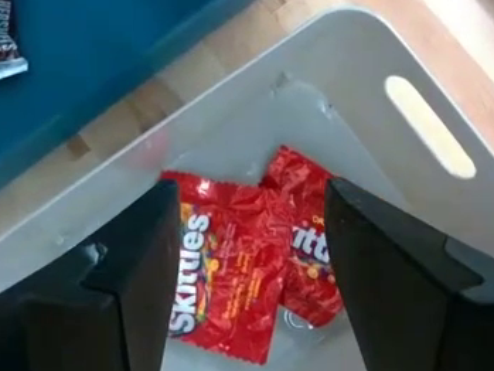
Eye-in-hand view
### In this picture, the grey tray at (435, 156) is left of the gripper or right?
right

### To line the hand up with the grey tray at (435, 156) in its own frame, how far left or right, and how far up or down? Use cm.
9.1 right and 3.5 down

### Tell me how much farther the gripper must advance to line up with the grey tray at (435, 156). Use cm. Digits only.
10.2

